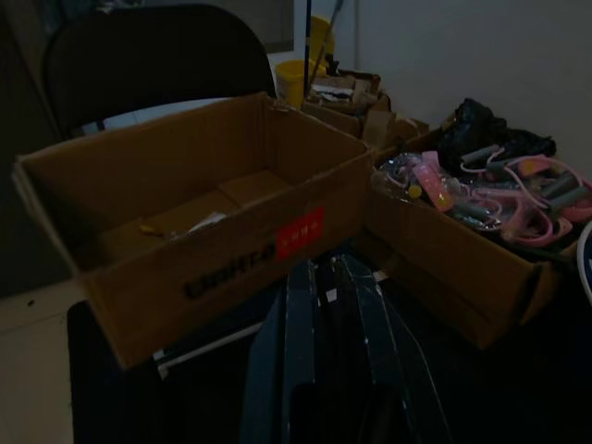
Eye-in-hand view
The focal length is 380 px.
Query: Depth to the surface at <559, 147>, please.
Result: Approximately 100.9cm
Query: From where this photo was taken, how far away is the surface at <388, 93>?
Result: Approximately 152.4cm
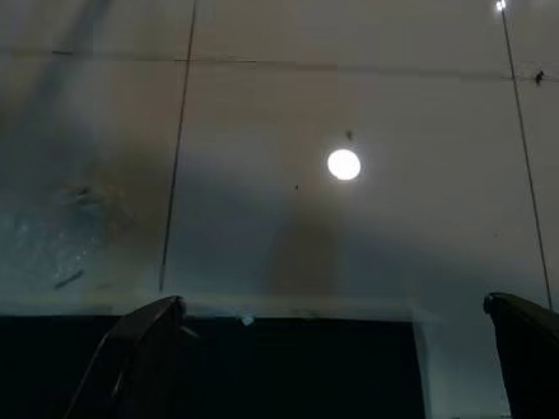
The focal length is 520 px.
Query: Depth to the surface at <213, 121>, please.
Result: Approximately 87.9cm
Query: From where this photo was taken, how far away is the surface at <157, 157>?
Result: Approximately 85.0cm
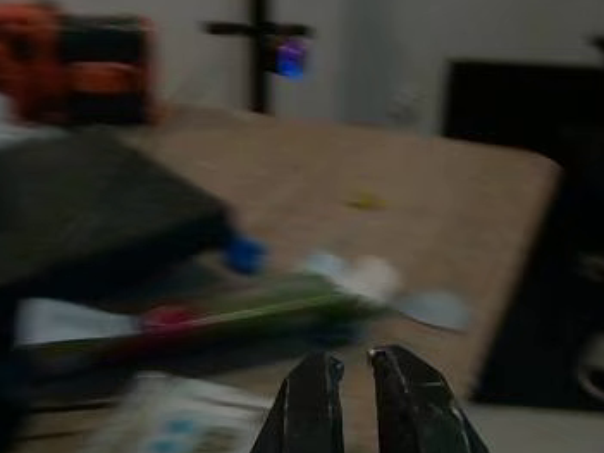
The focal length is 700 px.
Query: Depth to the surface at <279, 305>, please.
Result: Approximately 29.1cm
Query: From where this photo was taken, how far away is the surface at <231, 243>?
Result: Approximately 32.9cm
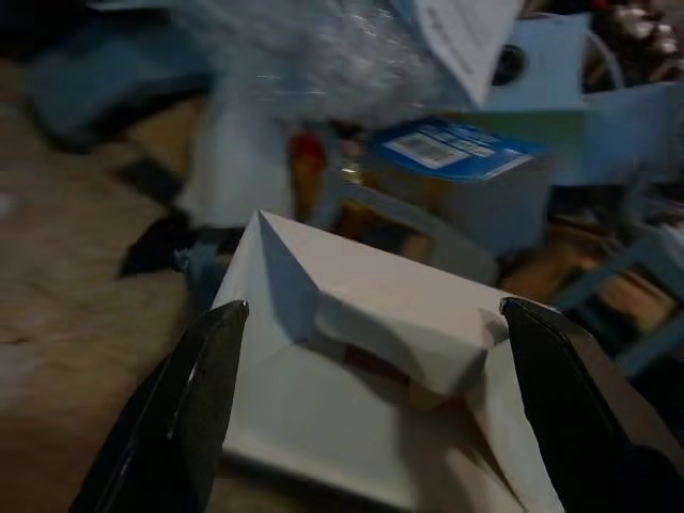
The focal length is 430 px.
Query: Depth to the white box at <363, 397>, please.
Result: Approximately 11.8cm
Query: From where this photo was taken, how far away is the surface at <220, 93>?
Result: Approximately 17.7cm
